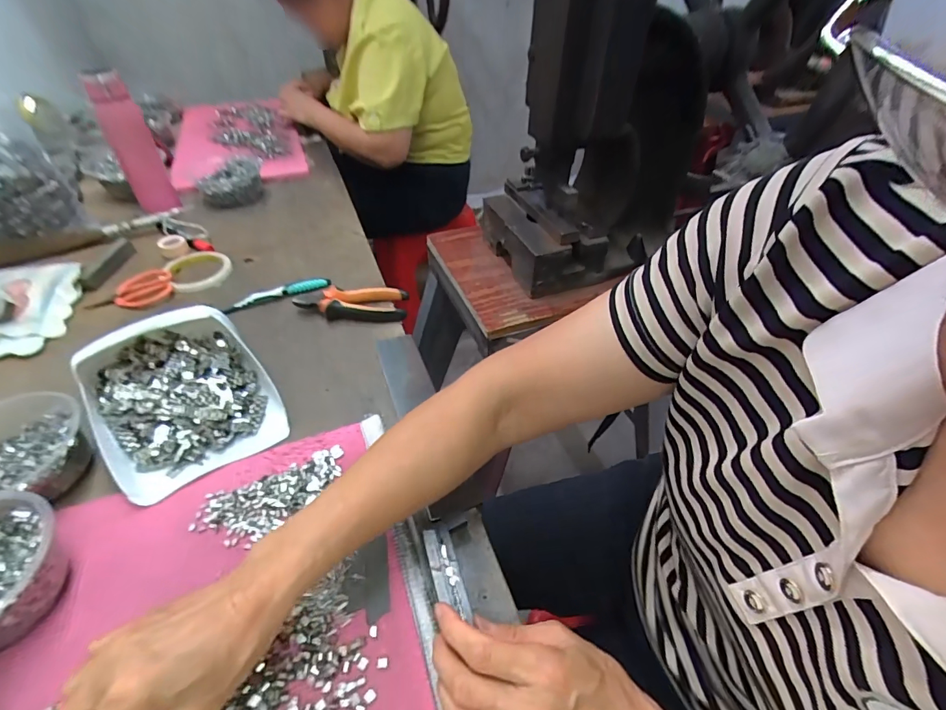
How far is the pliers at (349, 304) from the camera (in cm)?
60.3
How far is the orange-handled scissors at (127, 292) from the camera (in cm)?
62.4
